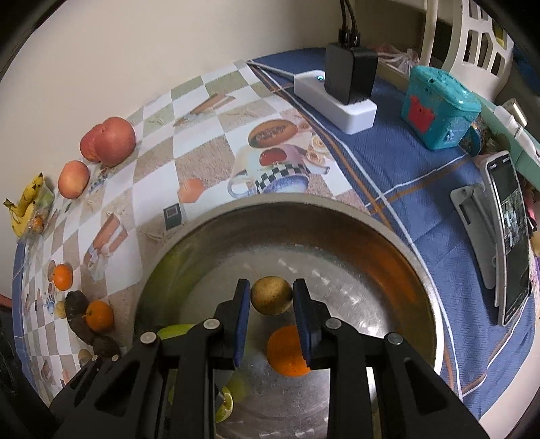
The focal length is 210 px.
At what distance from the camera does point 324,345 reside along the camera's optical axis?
7.1cm

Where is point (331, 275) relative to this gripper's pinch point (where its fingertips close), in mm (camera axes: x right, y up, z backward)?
(46, 4, -20)

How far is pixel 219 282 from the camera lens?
0.530 feet

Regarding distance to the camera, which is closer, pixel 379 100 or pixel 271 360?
pixel 271 360

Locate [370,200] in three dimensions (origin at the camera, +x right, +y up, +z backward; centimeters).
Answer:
(8.7, 2.8, -16.3)

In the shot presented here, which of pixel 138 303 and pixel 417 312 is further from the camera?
pixel 138 303

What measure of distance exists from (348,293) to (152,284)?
0.152 m

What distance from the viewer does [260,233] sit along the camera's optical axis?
0.523 ft

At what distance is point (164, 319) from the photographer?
0.485ft

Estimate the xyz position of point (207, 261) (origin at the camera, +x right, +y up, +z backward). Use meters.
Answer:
(-0.050, -0.024, -0.163)

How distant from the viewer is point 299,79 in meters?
0.215

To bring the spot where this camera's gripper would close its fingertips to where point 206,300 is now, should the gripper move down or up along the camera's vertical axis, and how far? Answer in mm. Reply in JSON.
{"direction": "down", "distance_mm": 19}

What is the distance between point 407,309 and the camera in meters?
0.115

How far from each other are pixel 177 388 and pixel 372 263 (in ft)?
0.454

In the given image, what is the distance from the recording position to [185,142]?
0.223 m

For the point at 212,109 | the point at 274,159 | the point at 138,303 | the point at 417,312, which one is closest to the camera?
the point at 417,312

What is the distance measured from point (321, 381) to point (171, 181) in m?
0.238

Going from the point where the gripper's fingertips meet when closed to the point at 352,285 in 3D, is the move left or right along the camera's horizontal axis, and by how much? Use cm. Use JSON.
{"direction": "right", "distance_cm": 6.2}

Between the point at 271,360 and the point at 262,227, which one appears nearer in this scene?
the point at 271,360

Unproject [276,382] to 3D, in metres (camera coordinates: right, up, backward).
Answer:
(0.006, -0.114, -0.127)

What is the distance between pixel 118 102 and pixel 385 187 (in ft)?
1.624

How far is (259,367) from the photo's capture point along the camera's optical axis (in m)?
0.134

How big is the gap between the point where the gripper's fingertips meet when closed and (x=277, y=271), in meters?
0.030

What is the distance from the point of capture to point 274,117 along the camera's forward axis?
0.209 metres

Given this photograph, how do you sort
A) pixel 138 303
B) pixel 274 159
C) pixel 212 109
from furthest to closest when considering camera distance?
pixel 212 109
pixel 274 159
pixel 138 303

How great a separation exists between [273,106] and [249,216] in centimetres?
15.6

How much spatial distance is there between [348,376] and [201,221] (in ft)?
0.444
